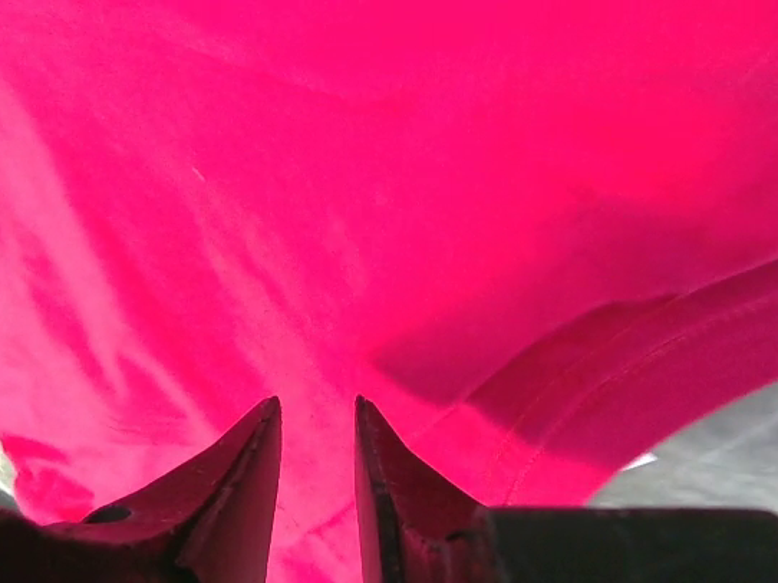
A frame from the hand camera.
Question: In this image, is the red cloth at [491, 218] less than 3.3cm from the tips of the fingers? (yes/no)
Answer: no

